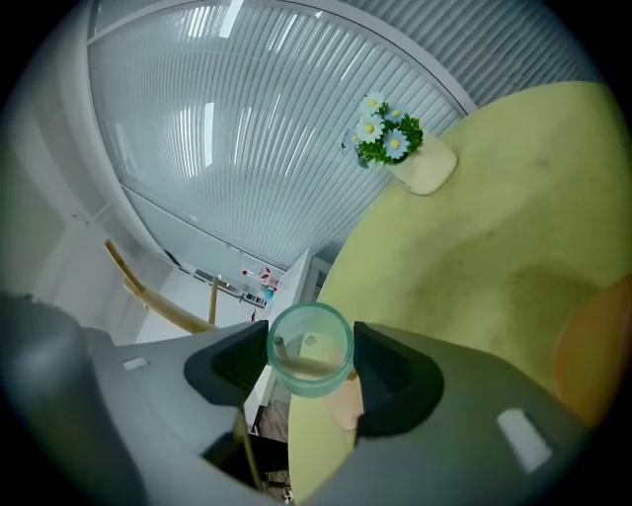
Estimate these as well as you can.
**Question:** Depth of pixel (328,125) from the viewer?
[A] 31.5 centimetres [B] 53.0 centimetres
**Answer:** A

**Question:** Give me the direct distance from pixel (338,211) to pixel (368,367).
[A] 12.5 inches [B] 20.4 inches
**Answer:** B

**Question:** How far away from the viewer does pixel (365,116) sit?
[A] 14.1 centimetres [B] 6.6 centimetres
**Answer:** A

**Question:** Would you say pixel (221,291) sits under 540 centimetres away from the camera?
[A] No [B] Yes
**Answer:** B

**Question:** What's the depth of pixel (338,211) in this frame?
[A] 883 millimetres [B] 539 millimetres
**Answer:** B

